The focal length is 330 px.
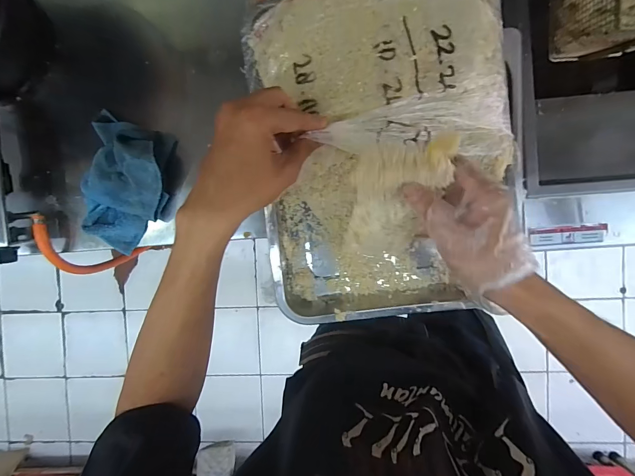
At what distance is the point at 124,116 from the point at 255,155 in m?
0.752

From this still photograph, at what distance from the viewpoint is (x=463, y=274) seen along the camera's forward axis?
29.8 cm

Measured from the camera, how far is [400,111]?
0.343 meters

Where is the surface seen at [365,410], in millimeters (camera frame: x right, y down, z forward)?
(50, 187, 372)

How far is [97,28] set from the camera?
0.685 m

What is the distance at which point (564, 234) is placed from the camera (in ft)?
1.890

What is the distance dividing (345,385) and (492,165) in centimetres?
30.3

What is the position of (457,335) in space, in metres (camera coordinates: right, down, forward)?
(0.224, 0.158, 0.568)

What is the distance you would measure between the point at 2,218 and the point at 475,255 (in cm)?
70.5

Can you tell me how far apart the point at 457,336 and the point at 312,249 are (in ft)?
0.972

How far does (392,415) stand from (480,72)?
1.219 ft

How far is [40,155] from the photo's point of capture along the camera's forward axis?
2.087 feet

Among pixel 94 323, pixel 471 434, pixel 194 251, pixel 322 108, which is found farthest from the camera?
pixel 94 323

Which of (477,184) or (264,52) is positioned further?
(264,52)

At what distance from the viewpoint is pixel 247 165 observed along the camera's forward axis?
10.46 inches

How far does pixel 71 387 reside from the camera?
1.636 m

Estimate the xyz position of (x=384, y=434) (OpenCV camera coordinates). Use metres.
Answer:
(0.065, 0.195, 0.342)

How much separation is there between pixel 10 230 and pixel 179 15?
2.198 feet

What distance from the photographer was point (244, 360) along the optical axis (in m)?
1.468

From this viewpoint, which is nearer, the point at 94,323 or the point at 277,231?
the point at 277,231

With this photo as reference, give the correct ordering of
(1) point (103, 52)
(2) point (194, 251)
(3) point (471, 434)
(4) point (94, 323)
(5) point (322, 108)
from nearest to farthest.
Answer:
(2) point (194, 251), (5) point (322, 108), (3) point (471, 434), (1) point (103, 52), (4) point (94, 323)

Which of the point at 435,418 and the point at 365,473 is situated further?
the point at 435,418

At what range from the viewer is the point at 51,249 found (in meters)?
0.585
